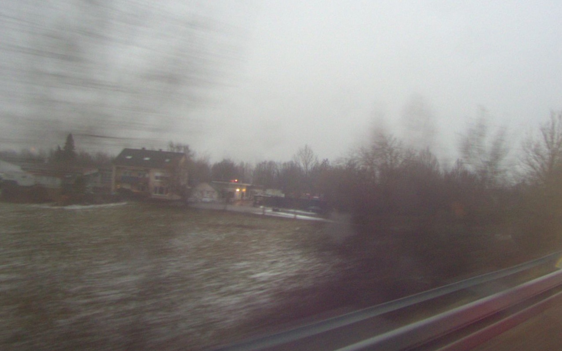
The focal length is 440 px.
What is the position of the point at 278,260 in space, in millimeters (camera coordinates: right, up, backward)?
(-122, -5798, -30683)

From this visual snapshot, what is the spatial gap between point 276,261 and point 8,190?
2492cm

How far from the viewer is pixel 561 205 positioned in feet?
68.6

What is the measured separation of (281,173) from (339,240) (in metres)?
65.1

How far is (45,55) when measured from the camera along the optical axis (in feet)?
15.7

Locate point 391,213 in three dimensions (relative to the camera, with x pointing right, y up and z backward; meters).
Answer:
(2.37, -0.79, -9.30)

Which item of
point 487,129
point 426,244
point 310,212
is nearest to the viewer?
point 426,244

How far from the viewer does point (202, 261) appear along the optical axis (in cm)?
2899

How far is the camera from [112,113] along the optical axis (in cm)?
586

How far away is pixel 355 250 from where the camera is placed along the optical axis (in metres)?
10.1

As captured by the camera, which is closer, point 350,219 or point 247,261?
point 350,219

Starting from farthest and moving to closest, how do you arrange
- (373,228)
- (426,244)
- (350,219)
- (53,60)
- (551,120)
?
1. (551,120)
2. (350,219)
3. (373,228)
4. (426,244)
5. (53,60)

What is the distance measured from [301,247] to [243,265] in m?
17.7

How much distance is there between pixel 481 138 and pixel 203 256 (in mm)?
19661

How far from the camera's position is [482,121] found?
19.0 metres

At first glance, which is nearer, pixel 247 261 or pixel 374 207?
pixel 374 207

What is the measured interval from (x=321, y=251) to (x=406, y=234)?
6.21ft

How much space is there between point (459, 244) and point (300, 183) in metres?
62.5

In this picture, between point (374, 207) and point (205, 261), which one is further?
point (205, 261)

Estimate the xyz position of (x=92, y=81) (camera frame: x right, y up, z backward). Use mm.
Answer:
(-2656, 1271, -6221)

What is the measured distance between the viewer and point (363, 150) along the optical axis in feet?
55.8

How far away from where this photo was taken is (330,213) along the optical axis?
33.4 ft

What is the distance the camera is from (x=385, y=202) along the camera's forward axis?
1017 cm
